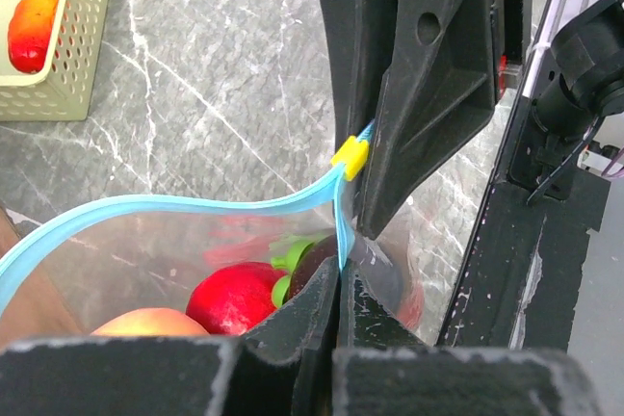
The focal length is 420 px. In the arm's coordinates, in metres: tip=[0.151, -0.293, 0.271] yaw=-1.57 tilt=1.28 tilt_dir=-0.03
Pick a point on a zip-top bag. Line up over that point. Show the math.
Zip-top bag: at (127, 246)
Spot straight below the gripper: (329, 343)
Gap right in the picture ≈ -0.197 m
Gap up in the picture ≈ 0.085 m
Picture right, in the arm's axes = (cos(yaw), sin(yaw)) = (cos(-1.57), sin(-1.57)) = (0.001, -1.000)
Picture up, in the arm's axes = (-sin(yaw), cos(yaw)) = (1.000, 0.001)
Move = gap right × picture right + gap up × picture up = -0.197 × (0.001, -1.000) + 0.085 × (1.000, 0.001) = (0.085, 0.197) m
New position = tip + move = (0.151, -0.293) + (0.085, 0.197) = (0.236, -0.096) m
Length of the move = √(0.085² + 0.197²) = 0.215 m
Lined up before the move (within 0.02 m)? 0.215 ≥ 0.02, so no
